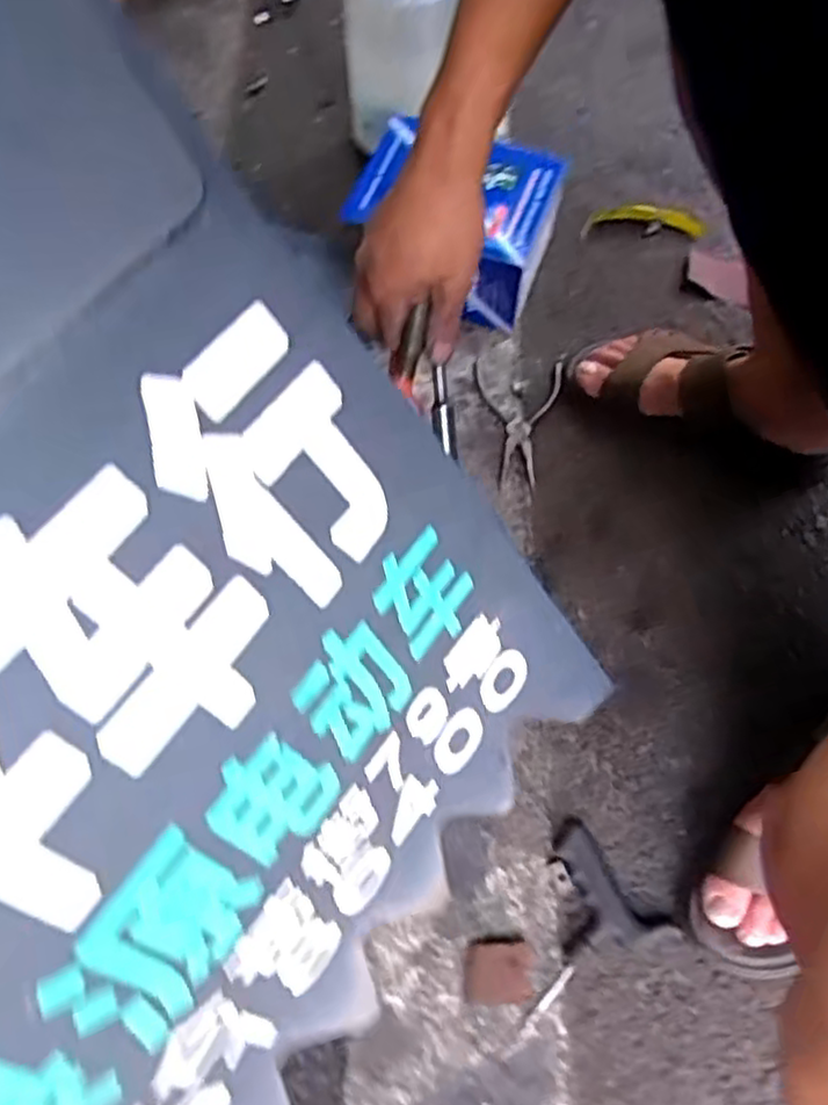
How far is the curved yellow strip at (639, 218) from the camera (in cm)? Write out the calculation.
Edges: (588, 218), (704, 227)
Real span across the view ≈ 13.0 cm
Span in the image = √((704 - 588)² + (227 - 218)²) = 116 px
Focal length ≈ 780 px
Distance from the camera = focal length · real span / span in the image = 780 · 13.0 / 116 = 87.4 cm
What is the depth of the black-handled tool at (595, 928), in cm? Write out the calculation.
Edges: (507, 1047), (681, 929)
Real span across the view ≈ 14.9 cm
Span in the image = √((681 - 507)² + (1047 - 929)²) = 210 px
Distance from the camera = focal length · real span / span in the image = 780 · 14.9 / 210 = 55.3 cm
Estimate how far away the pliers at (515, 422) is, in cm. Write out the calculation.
Edges: (478, 359), (533, 490)
Real span across the view ≈ 13.7 cm
Span in the image = √((533 - 478)² + (490 - 359)²) = 142 px
Distance from the camera = focal length · real span / span in the image = 780 · 13.7 / 142 = 75.3 cm
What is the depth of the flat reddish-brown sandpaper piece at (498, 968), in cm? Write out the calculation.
Edges: (463, 972), (533, 972)
Real span across the view ≈ 4.9 cm
Span in the image = 533 - 463 = 70 px
Distance from the camera = focal length · real span / span in the image = 780 · 4.9 / 70 = 54.6 cm
